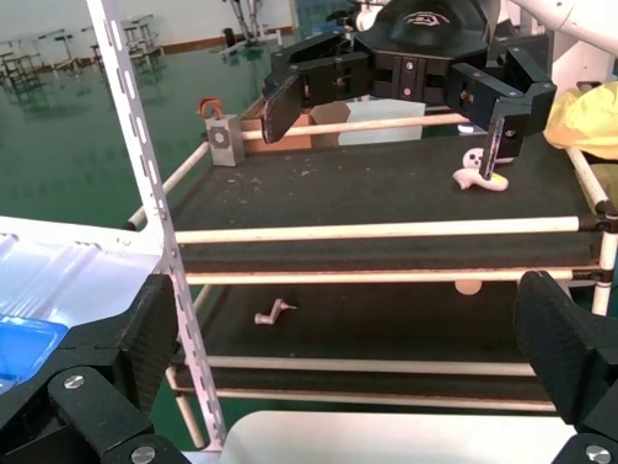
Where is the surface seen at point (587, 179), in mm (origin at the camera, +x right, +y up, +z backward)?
(605, 114, -1158)

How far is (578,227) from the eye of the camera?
41.14 inches

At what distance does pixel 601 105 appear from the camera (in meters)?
1.222

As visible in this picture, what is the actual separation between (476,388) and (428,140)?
31.87 inches

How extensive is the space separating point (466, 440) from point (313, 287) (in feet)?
3.349

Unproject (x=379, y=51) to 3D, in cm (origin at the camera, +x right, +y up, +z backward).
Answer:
(4.0, 10.3, -31.3)

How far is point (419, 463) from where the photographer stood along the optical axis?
687mm

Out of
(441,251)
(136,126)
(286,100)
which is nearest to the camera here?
(286,100)

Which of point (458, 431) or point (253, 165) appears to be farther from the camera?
point (253, 165)

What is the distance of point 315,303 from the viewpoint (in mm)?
1642

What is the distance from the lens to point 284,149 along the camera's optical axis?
187.5cm

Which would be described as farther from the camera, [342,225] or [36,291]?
[342,225]

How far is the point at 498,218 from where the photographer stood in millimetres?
1166

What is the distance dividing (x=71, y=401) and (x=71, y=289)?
0.564 metres

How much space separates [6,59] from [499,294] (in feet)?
22.508

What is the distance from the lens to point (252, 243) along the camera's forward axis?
1.247 meters

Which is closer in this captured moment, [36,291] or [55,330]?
[55,330]

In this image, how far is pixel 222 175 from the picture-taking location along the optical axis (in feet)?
5.618

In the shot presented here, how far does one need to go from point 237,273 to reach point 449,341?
2.007 feet

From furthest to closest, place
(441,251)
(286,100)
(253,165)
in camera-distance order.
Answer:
(253,165)
(441,251)
(286,100)

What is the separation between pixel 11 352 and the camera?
45.8 centimetres

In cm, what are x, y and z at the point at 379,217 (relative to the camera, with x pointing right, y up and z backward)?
(16.7, 3.3, -127.8)

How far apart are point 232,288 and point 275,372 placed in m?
0.371
